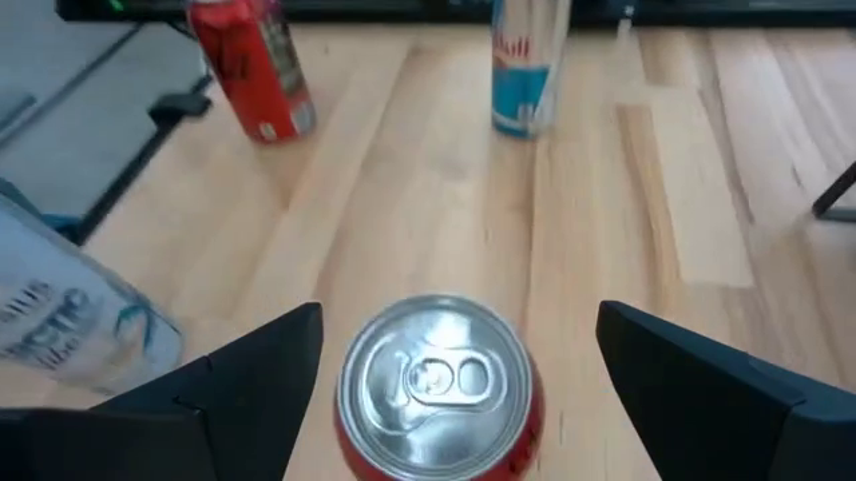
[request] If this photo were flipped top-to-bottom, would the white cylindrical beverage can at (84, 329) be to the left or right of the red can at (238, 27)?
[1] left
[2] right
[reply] [1]
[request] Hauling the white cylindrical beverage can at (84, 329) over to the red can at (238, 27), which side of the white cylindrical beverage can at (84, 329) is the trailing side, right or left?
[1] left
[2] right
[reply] [1]
